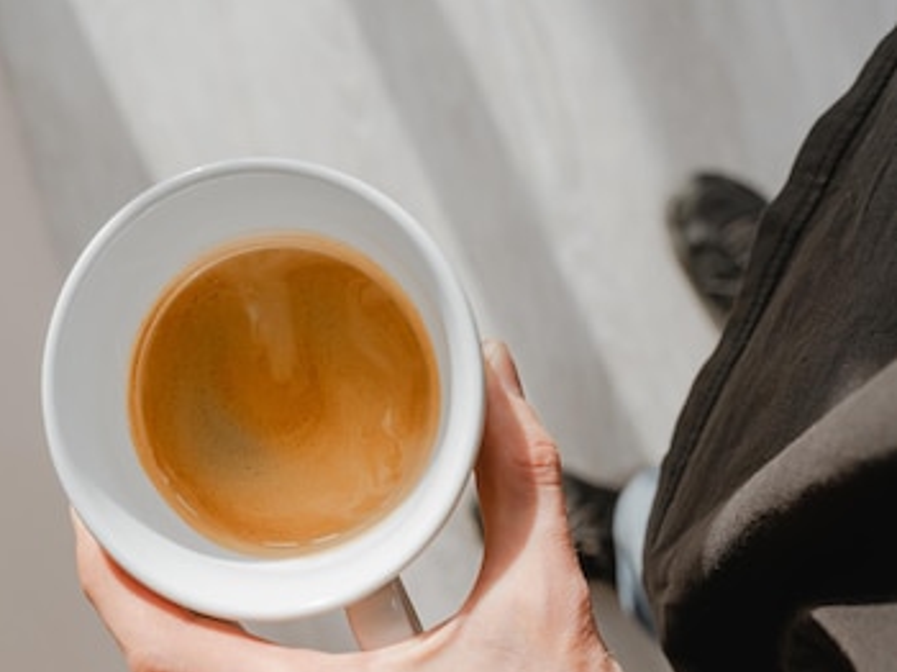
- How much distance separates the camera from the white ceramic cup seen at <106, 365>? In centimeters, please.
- 36 cm from the camera.
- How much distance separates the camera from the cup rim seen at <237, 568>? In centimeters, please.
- 36 cm from the camera.
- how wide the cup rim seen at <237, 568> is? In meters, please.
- Approximately 0.09 m.
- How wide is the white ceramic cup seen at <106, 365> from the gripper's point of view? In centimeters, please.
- 8 cm, roughly.
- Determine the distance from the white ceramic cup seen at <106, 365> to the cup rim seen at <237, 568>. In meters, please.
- My estimate is 0.05 m.
